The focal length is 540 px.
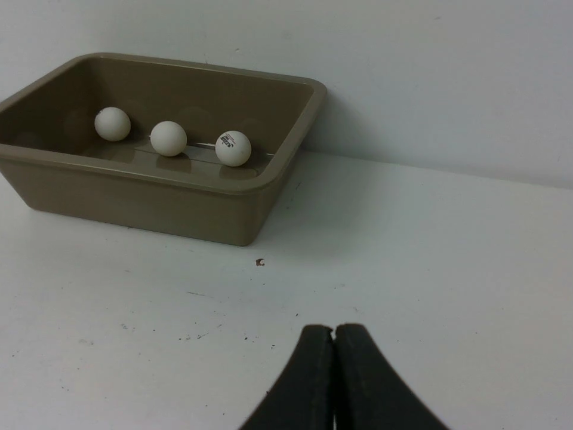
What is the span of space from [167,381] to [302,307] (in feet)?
0.403

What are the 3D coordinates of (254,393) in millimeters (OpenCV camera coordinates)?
(-23, 128, 388)

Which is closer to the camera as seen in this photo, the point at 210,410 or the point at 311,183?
the point at 210,410

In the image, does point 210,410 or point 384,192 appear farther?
point 384,192

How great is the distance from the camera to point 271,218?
556 millimetres

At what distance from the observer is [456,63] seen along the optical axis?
21.81 inches

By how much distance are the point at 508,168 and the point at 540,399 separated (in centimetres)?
30.1

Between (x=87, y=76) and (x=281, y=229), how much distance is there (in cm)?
31.3

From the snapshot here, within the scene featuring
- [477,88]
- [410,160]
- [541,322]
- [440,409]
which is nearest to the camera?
[440,409]

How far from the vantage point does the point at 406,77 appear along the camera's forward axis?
1.901 ft

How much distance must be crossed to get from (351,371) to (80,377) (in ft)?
1.190

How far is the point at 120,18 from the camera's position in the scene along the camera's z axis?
64.4cm

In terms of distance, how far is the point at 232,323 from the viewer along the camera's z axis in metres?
0.442

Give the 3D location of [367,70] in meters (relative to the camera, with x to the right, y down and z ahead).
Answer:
(0.088, -0.157, 0.589)

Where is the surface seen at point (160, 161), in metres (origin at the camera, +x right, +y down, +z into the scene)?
(-0.147, -0.062, 0.644)

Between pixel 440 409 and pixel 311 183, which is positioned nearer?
pixel 440 409

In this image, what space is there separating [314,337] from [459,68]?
0.513m

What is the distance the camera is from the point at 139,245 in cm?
52.5

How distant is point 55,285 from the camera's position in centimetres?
48.4

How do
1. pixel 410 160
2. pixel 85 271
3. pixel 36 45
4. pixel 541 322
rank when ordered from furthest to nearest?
1. pixel 36 45
2. pixel 410 160
3. pixel 85 271
4. pixel 541 322

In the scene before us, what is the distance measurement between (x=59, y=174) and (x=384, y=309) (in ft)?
1.040

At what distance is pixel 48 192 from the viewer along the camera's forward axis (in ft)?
1.771

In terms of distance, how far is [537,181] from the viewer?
1.987 ft
